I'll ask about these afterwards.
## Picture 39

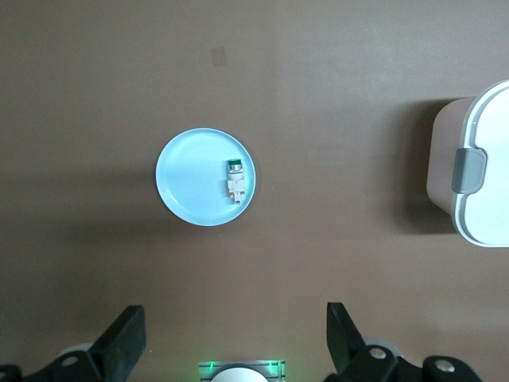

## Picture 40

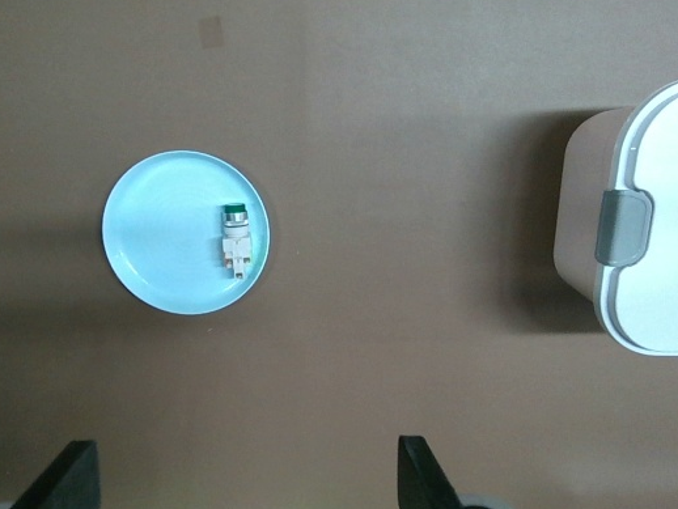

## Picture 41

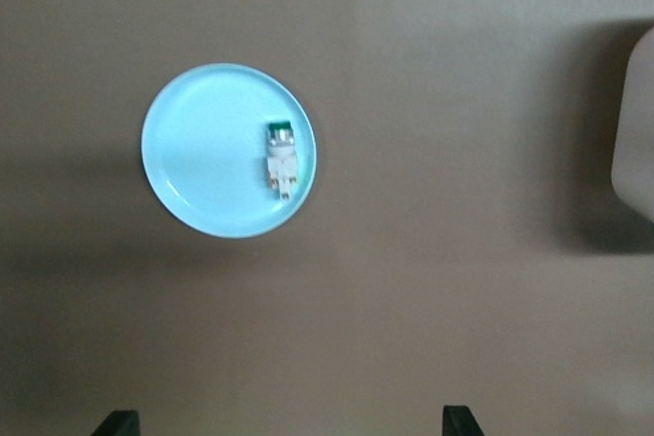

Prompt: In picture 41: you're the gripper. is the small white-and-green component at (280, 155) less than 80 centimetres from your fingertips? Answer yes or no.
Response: yes

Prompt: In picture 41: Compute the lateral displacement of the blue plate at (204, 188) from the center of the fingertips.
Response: 12.6 centimetres to the left

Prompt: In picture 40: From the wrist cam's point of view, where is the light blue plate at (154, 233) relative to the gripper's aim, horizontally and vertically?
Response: 13.5 centimetres to the left / 5.4 centimetres up

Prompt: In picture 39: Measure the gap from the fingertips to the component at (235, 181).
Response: 39.8 centimetres

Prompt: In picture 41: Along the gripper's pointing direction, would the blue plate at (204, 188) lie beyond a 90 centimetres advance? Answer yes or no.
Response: no

